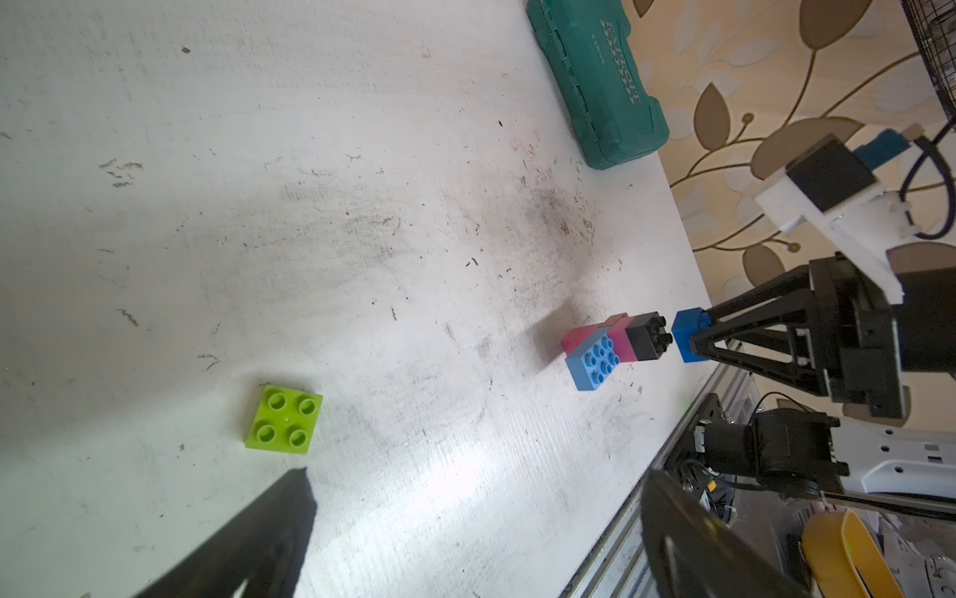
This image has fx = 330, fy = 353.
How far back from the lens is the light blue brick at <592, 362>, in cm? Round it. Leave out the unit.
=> 30
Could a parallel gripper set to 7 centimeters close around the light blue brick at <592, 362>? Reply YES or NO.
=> YES
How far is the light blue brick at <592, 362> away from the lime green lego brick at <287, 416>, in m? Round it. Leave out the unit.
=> 0.24
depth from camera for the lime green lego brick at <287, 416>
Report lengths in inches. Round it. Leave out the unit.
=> 7
